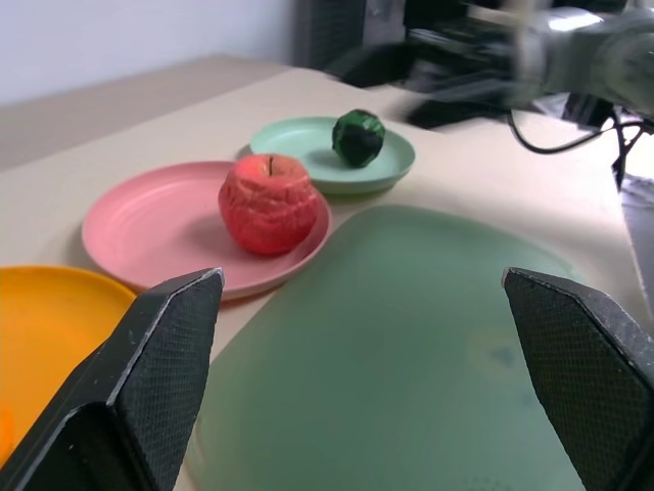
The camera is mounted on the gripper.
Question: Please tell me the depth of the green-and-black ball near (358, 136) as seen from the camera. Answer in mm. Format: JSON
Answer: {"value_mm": 437}

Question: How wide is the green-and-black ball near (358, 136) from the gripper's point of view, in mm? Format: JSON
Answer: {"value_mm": 58}

